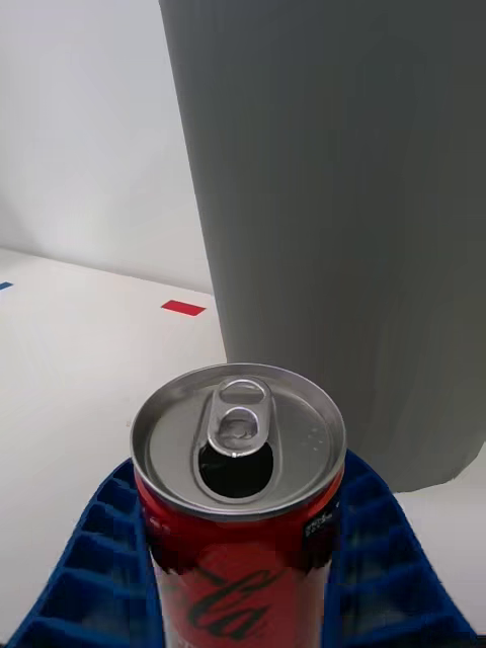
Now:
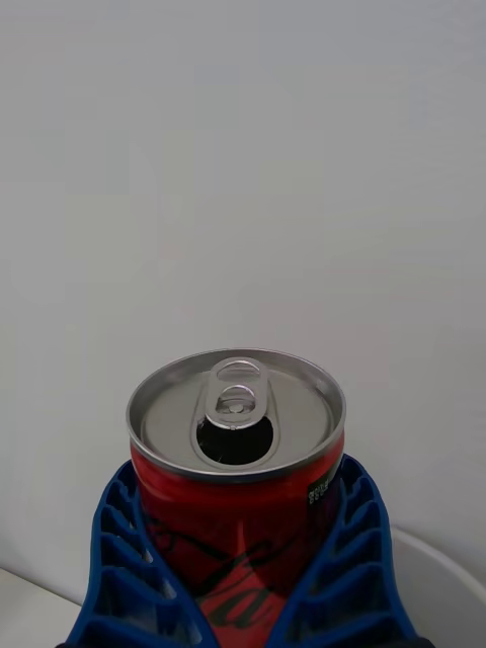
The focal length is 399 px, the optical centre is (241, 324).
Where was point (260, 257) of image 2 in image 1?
out of view
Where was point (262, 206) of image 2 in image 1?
out of view
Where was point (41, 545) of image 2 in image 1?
[47, 197]
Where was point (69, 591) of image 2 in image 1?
[71, 256]
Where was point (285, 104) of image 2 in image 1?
out of view
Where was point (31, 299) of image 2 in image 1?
out of view
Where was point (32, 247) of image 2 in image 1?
out of view
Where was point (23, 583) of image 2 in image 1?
[24, 254]
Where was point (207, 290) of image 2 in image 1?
out of view
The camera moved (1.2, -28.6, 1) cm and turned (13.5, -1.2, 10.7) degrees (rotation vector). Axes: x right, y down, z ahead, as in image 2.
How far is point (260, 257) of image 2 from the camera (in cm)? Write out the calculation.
Same point in image 1: out of view, so can't triangulate
Depth by eye ~ 22.6 cm
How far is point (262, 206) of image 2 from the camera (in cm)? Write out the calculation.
Same point in image 1: out of view, so can't triangulate
Depth by eye ~ 21.6 cm
